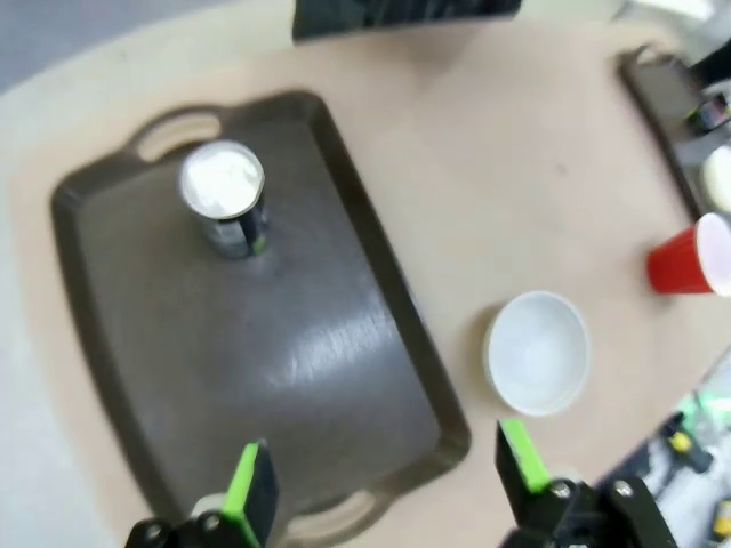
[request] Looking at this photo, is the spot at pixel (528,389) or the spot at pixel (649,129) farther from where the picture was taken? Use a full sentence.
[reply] Of the two, the spot at pixel (528,389) and the spot at pixel (649,129), the farther is the spot at pixel (649,129).
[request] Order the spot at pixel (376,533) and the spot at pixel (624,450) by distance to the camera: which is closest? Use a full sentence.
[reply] In this photo, of the spot at pixel (376,533) and the spot at pixel (624,450), the one closer to the camera is the spot at pixel (376,533).
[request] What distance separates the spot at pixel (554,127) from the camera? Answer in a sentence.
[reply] The distance from the camera to the spot at pixel (554,127) comes out to 0.457 m.
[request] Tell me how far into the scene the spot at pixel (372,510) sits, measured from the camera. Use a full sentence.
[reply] Judging by eye, the spot at pixel (372,510) is 0.315 m from the camera.
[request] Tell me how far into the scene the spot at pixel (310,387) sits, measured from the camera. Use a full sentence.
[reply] Seen from the camera, the spot at pixel (310,387) lies at a depth of 0.341 m.
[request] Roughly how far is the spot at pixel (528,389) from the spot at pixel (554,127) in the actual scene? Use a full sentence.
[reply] As the crow flies, the spot at pixel (528,389) to the spot at pixel (554,127) is 0.319 m.
